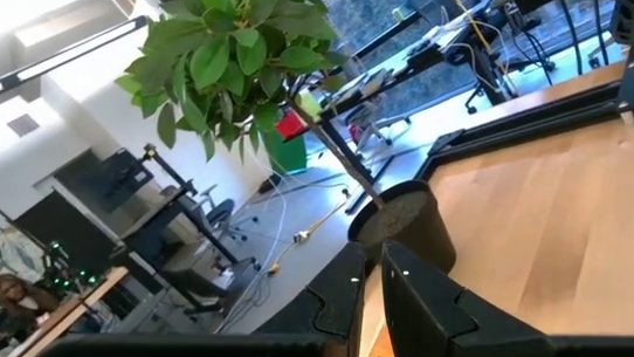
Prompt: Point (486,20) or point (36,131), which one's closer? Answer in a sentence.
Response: The nearer one is point (486,20).

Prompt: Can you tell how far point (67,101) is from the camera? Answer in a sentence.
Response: I'd estimate 3.67 m.

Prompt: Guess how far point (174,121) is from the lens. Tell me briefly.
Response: 0.41 m or so.

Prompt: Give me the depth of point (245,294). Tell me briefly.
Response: About 2.94 m.

